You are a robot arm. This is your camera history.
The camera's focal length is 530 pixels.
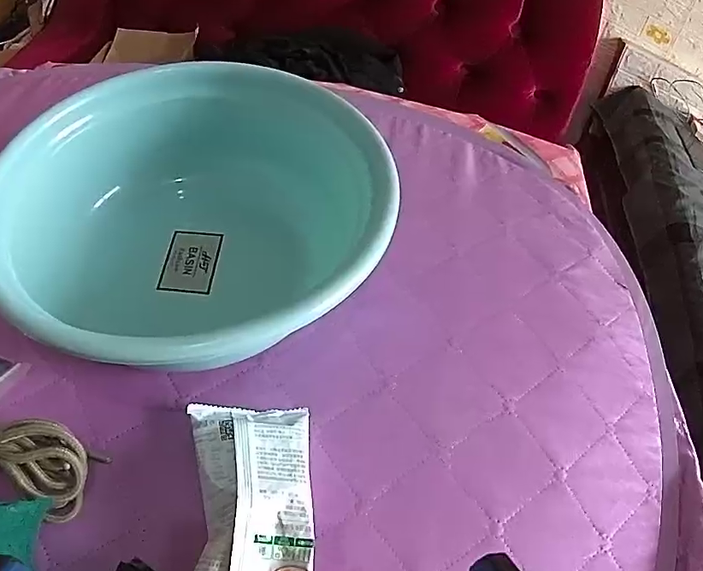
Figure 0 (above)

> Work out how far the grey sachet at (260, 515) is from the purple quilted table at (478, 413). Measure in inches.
6.3in.
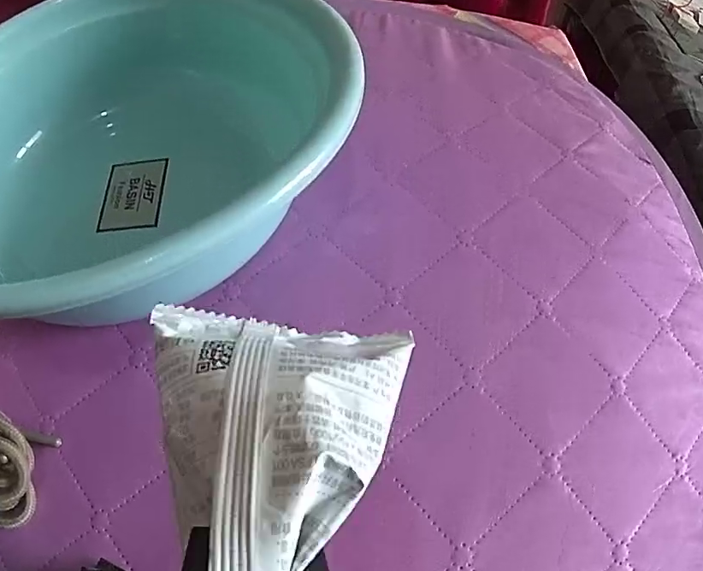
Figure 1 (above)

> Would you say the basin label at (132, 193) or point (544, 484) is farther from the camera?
The basin label at (132, 193).
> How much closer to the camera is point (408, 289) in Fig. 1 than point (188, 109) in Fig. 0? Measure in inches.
4.8in.
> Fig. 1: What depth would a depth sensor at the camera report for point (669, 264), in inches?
11.8in.
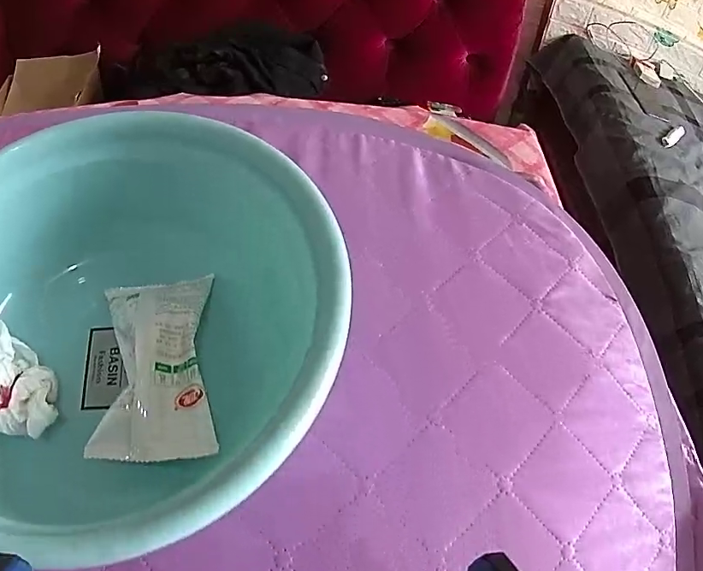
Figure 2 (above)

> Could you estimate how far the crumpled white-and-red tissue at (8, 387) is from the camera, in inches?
9.7in.
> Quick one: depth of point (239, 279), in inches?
12.8in.
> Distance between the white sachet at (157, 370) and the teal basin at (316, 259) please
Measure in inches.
4.0in.
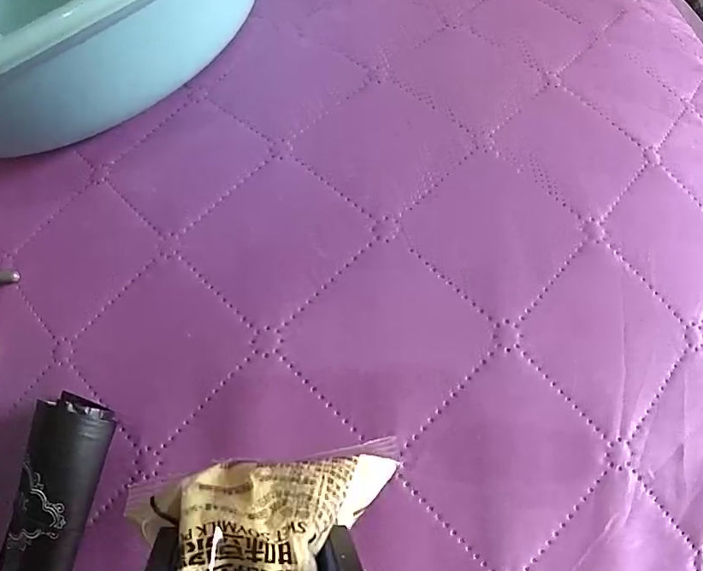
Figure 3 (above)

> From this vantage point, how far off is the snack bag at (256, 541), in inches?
3.6in.
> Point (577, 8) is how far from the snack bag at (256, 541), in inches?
12.3in.
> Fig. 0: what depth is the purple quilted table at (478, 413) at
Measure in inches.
13.1in.
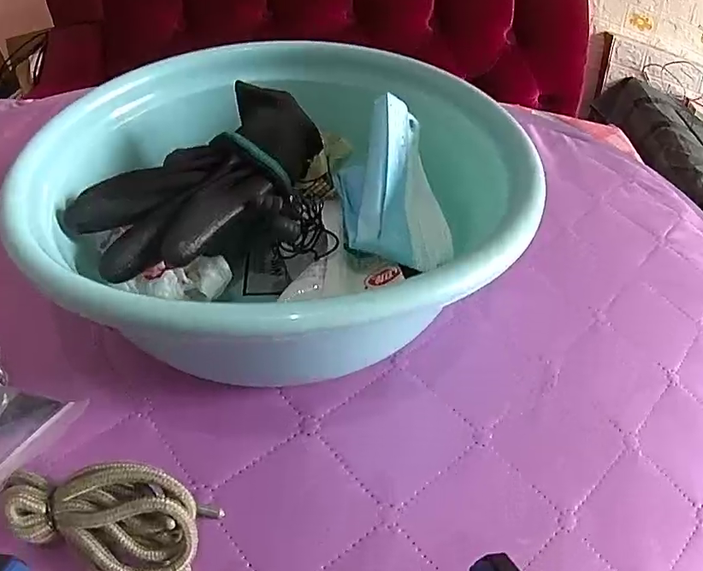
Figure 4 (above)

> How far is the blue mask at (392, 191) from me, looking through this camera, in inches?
10.4in.
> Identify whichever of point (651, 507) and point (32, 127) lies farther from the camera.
Point (32, 127).
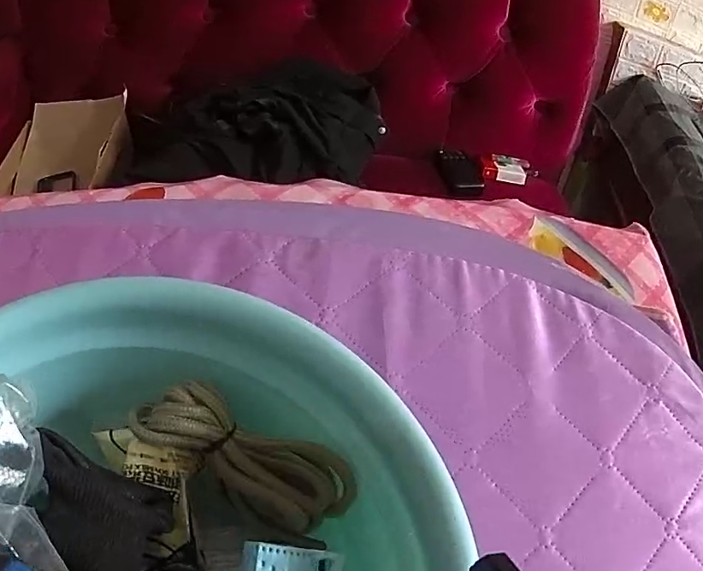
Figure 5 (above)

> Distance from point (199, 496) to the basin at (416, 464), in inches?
3.8in.
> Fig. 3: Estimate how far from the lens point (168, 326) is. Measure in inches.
7.3in.
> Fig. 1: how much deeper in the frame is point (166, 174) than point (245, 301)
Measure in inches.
1.7in.
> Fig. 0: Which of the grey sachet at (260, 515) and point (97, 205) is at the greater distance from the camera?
Point (97, 205).
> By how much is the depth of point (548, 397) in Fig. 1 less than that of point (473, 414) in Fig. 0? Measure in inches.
3.4in.
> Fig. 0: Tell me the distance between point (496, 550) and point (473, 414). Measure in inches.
3.5in.
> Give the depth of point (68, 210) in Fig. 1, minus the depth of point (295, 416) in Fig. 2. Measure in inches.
3.8in.
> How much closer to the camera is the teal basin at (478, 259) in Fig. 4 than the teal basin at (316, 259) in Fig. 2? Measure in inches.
2.9in.
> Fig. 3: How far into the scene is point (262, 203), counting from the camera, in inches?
8.1in.
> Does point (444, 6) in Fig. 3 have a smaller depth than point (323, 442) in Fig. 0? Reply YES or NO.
YES.
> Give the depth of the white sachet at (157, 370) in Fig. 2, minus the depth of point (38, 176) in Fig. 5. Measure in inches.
-22.8in.
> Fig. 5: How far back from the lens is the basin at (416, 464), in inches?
6.5in.
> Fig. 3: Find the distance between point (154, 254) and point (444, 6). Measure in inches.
7.8in.
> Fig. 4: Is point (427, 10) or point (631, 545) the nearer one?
Point (631, 545).
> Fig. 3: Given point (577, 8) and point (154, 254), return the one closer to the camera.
Point (154, 254).
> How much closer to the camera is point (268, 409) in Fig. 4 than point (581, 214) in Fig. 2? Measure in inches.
32.0in.
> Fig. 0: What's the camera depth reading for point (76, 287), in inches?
13.4in.
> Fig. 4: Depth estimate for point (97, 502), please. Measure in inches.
7.0in.
